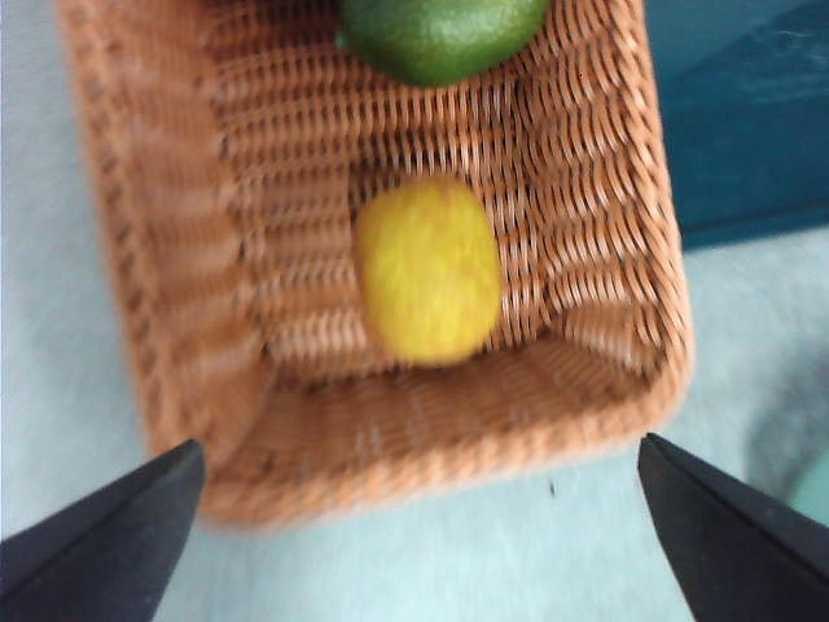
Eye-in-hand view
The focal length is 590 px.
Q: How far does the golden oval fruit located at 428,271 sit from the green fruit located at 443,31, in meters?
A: 0.088 meters.
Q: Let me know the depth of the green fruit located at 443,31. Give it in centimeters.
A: 21.5 centimeters.
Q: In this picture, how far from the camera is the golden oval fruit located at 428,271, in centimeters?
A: 21.3 centimeters.
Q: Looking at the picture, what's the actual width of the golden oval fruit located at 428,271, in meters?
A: 0.053 meters.
